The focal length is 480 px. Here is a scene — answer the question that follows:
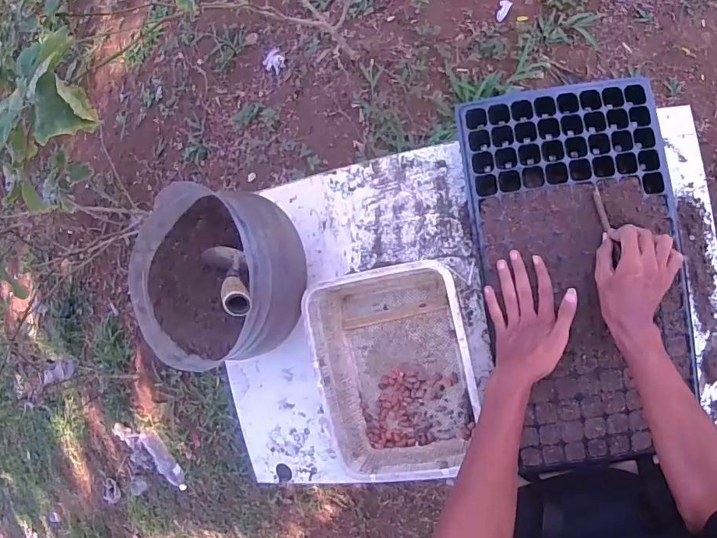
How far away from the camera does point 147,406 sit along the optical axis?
1.999m

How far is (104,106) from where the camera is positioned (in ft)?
6.991

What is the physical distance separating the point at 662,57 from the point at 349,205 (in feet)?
3.699

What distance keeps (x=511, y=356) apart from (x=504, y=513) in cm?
20.1

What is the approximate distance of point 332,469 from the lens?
0.763 meters

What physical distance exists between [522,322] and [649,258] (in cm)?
18.0

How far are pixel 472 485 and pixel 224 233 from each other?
0.493 meters

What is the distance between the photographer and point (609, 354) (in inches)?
21.78

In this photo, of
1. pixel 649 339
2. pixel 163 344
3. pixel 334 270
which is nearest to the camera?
pixel 649 339

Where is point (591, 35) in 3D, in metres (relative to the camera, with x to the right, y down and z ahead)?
(0.653, -0.727, 1.197)

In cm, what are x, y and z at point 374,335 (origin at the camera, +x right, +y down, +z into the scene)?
(2.3, 10.0, 72.2)

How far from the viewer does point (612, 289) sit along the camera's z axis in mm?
499

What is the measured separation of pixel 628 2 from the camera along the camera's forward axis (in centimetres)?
114.7

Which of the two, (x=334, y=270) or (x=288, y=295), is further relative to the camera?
(x=334, y=270)

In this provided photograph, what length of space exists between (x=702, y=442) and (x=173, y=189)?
69.2 centimetres

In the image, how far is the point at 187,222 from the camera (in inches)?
27.50

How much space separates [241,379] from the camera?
2.710ft

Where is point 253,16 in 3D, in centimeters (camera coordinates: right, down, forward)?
(-49.6, -98.4, 171.8)

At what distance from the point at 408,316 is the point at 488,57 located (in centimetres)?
96.5

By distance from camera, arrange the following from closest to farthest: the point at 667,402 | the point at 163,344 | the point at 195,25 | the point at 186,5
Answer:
the point at 667,402, the point at 186,5, the point at 163,344, the point at 195,25

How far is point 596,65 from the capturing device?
1218 millimetres

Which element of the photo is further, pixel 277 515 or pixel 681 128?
pixel 277 515

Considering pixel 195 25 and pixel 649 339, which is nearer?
pixel 649 339
